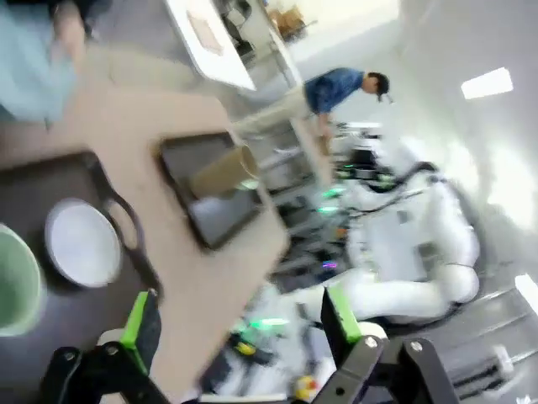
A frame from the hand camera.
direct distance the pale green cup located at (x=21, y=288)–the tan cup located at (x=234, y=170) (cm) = 49.2
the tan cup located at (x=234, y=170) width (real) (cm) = 7.6
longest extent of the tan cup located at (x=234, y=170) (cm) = 16.3
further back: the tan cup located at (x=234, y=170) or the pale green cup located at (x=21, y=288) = tan cup
